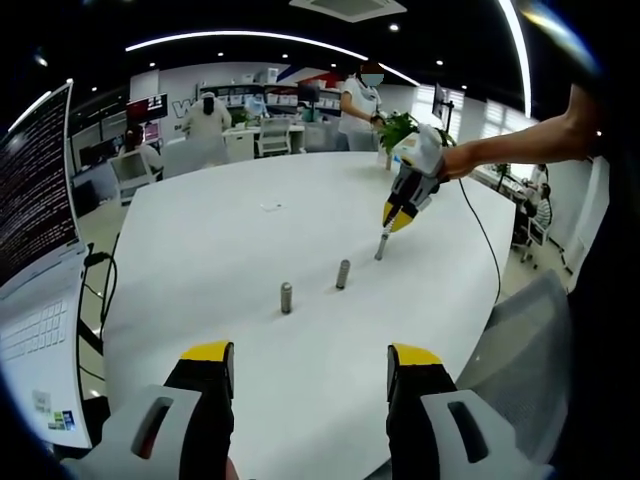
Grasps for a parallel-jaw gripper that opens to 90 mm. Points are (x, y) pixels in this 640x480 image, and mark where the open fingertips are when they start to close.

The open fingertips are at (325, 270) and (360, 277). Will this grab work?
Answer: Yes

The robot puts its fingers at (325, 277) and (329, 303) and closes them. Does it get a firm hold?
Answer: No

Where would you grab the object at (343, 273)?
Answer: [[327, 279], [357, 272]]

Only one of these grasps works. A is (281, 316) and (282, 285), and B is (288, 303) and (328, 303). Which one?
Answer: A

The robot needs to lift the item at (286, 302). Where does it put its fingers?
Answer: [[268, 298], [304, 300]]

